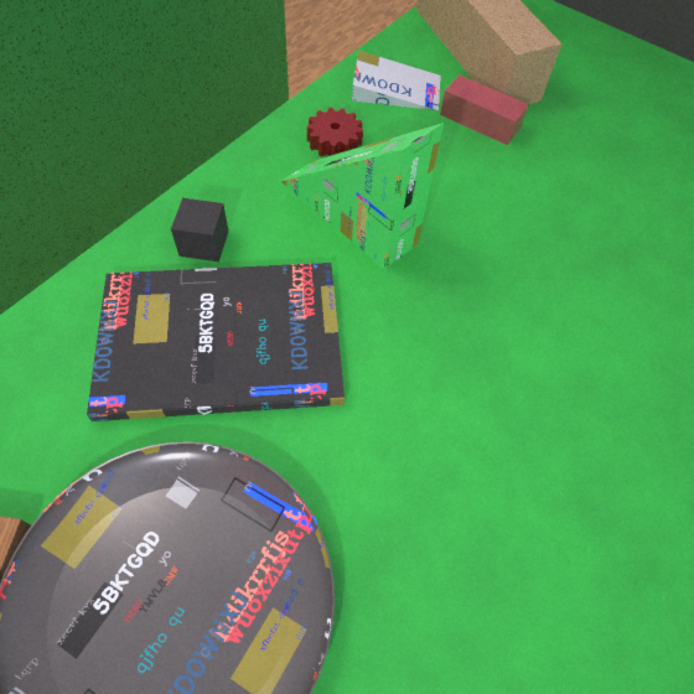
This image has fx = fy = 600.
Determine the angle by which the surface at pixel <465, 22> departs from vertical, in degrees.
0
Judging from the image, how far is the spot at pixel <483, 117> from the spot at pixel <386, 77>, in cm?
11.8
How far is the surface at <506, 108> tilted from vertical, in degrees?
90
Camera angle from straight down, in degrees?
30
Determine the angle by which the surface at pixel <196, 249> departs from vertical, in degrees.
0
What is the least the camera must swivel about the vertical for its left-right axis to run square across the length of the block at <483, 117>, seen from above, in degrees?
61
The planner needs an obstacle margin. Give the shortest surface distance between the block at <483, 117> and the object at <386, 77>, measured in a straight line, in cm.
0.5
